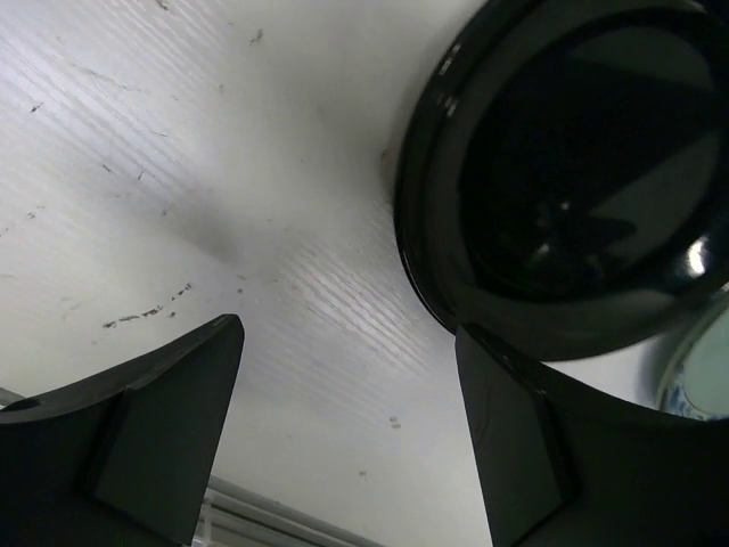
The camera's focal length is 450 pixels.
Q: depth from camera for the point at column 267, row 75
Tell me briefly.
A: It's roughly 131 millimeters from the lens.
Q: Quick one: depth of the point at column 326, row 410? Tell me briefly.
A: The depth is 207 millimeters.
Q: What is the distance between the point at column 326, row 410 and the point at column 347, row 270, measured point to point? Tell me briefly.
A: 75 millimeters
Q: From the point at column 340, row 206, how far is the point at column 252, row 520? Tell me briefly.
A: 189 millimeters
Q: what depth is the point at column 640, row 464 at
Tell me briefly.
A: 50 millimeters, roughly.
